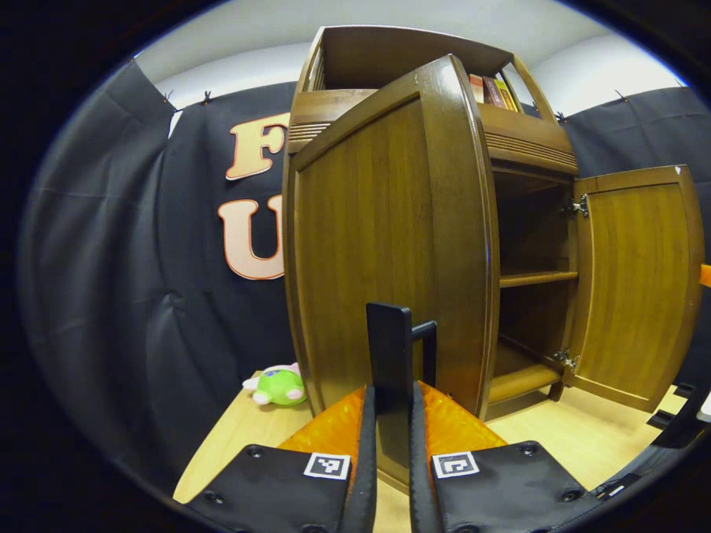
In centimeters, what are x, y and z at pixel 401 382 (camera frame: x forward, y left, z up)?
(11.0, -2.1, -6.4)

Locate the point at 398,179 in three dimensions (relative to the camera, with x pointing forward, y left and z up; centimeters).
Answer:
(17.6, -3.0, 7.4)

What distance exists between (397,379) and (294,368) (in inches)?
26.78

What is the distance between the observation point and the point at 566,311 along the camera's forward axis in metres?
0.415

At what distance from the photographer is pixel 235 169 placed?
31.92 inches

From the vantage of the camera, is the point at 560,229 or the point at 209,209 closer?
the point at 560,229

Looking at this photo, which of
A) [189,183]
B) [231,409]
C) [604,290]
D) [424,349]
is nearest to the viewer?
[424,349]

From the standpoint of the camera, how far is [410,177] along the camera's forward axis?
0.165 m

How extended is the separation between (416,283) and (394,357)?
6.7 centimetres

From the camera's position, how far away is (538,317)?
0.518 m

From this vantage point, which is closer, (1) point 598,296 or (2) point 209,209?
(1) point 598,296

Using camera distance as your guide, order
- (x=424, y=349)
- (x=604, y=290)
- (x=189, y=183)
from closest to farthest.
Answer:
(x=424, y=349), (x=604, y=290), (x=189, y=183)

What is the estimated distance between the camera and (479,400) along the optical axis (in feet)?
0.373

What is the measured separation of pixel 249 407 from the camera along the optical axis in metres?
0.565

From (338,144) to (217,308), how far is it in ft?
2.803

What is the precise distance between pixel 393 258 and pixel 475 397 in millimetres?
123

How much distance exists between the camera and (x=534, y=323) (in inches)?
20.99

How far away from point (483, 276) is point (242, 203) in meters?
0.890

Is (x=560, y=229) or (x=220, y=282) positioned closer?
(x=560, y=229)

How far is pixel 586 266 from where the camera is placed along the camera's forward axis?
35.3 centimetres

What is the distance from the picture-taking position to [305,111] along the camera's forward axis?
32.6 cm

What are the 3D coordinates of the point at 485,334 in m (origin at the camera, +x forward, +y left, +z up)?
(0.113, -0.066, -0.040)

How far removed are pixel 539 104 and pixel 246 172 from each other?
96.5 cm
